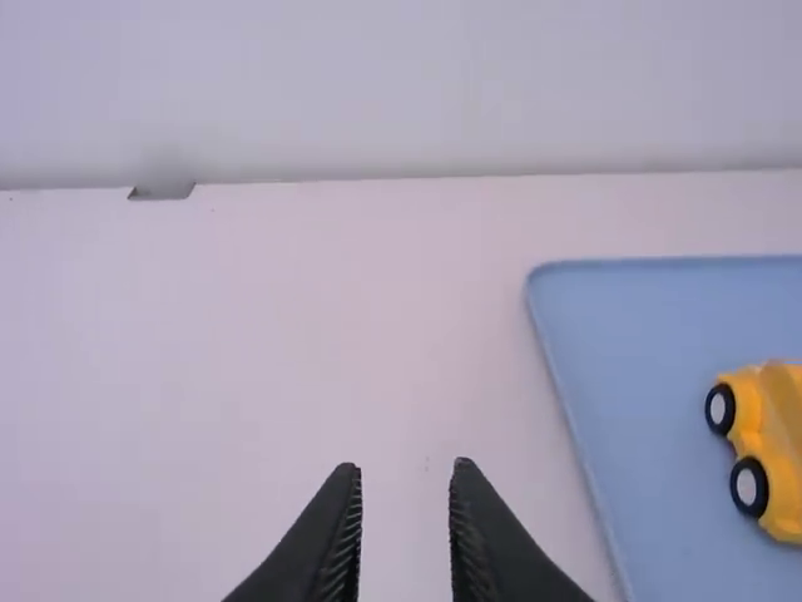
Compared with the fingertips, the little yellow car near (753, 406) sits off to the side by 0.18 m right.
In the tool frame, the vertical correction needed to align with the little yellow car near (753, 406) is 0.08 m down.
